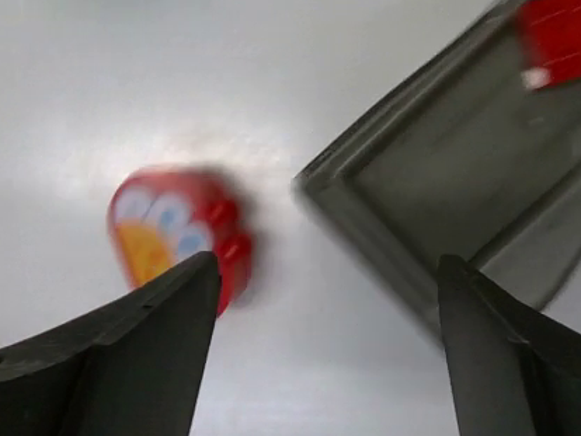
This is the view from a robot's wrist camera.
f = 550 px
Q: Find the distance between the point at column 128, row 129 and the camera.
(a) 9.5 inches (b) 5.7 inches
A: a
Q: For this image, determine the depth of the point at column 91, row 82.
(a) 9.5 inches (b) 4.8 inches
A: a
Q: Compute the depth difference, the point at column 545, row 159 minus the point at column 466, row 396.
(a) 18.4 inches (b) 4.0 inches (c) 8.6 inches
A: b
Q: distance from camera to the point at column 403, row 49?
(a) 18.5 inches (b) 8.6 inches
A: b
Q: So how far away from us is the point at column 167, row 203 in this picture?
(a) 15.6 inches (b) 8.2 inches
A: b
